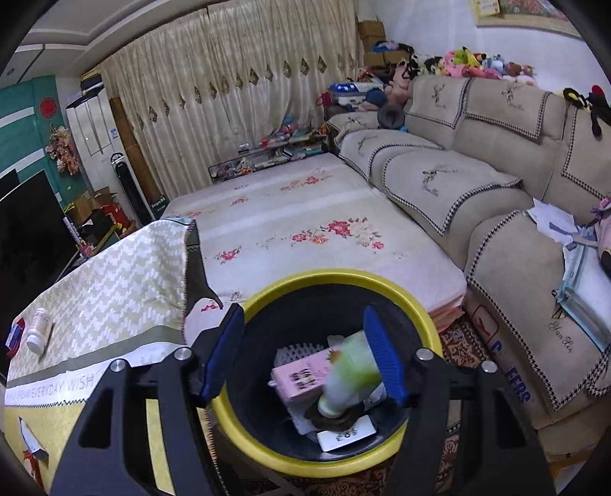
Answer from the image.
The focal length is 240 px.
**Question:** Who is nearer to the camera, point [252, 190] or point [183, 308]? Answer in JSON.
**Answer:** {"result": "point [183, 308]"}

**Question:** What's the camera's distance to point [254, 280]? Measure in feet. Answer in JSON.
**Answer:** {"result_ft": 3.2}

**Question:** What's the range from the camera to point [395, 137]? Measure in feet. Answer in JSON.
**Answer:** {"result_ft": 4.4}

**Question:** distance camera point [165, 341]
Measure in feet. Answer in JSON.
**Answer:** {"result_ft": 0.6}

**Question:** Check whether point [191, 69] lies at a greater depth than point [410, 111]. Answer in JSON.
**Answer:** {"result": true}

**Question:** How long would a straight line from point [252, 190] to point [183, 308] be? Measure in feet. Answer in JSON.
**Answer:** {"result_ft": 5.5}

